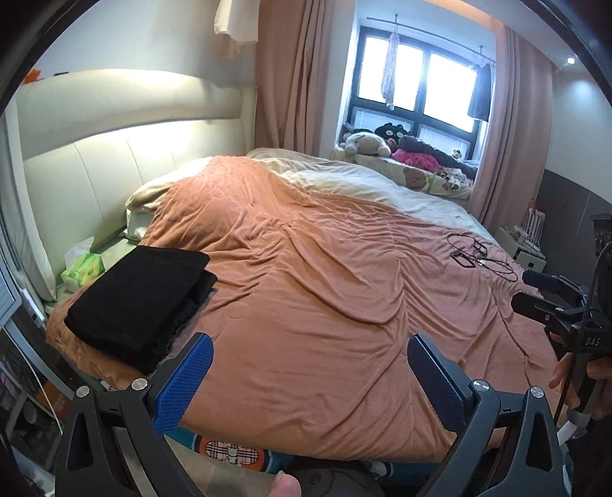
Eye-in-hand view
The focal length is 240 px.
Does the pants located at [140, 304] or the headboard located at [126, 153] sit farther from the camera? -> the headboard
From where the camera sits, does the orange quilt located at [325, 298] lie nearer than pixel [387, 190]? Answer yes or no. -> yes
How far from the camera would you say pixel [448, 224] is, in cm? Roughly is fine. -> roughly 105 centimeters
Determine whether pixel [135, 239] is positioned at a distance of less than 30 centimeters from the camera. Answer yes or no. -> no
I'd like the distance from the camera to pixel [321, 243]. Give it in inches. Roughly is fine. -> roughly 29 inches
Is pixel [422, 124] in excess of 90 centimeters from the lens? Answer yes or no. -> yes
